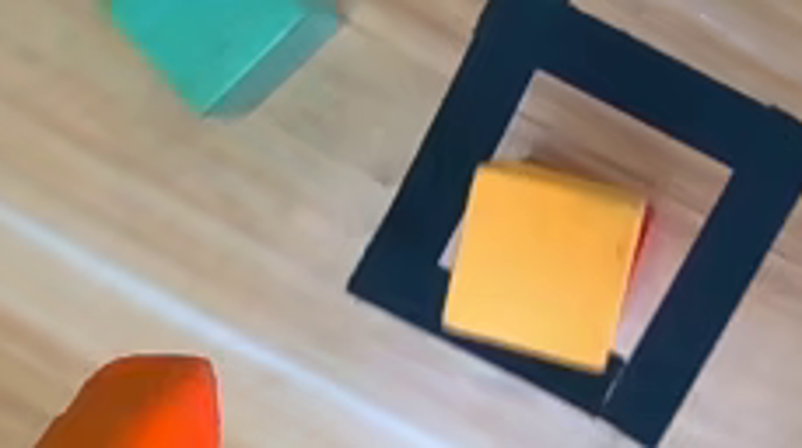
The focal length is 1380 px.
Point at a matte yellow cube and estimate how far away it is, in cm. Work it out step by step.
Location: (548, 239)
Edge pixels: (521, 351), (564, 177)
Apparent span = √((564 - 521)² + (351 - 177)²) = 179 px
Physical span ≈ 4.1 cm
Distance from the camera = focal length · physical span / apparent span = 1380 · 4.1 / 179 = 31.6 cm
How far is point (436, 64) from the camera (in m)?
0.39
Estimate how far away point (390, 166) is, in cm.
39.5
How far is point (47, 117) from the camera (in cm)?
40.1
